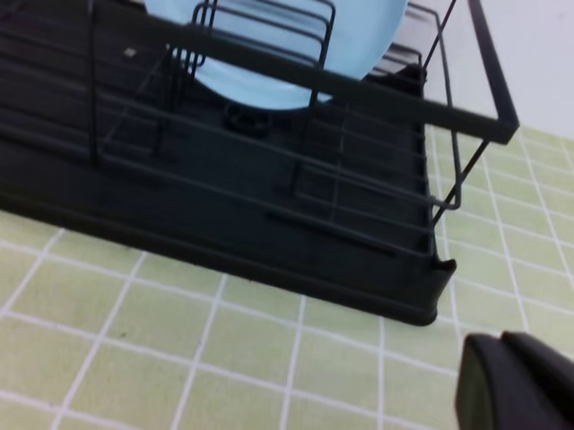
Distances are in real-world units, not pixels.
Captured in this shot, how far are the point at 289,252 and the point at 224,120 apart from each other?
0.143 m

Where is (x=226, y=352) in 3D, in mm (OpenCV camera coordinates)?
(-27, 65, 290)

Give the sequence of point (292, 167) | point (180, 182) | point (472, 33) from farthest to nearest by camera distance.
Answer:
point (472, 33)
point (292, 167)
point (180, 182)

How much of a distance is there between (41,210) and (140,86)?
153mm

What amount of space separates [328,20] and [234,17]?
7.4 cm

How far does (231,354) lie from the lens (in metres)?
0.290

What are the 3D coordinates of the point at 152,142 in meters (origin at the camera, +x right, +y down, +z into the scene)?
(-0.088, -0.061, 0.381)

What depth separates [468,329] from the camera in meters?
0.351

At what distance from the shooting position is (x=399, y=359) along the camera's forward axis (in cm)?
31.8

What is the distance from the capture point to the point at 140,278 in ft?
1.021

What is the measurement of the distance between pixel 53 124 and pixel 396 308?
25.6cm

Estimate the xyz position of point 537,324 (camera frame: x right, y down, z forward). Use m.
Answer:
(0.175, 0.064, 0.372)

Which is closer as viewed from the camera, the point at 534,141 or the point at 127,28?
the point at 127,28

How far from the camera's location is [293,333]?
310 millimetres

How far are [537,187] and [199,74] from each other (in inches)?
12.86

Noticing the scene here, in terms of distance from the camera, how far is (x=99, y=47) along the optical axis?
46.0cm

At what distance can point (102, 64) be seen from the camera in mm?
441

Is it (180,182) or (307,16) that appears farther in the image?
(307,16)

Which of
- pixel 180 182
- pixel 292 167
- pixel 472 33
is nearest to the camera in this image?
pixel 180 182

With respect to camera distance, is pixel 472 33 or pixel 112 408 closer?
pixel 112 408

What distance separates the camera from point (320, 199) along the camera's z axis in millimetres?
384

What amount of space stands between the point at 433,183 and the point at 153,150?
23.8 centimetres

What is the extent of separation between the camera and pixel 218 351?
0.947ft
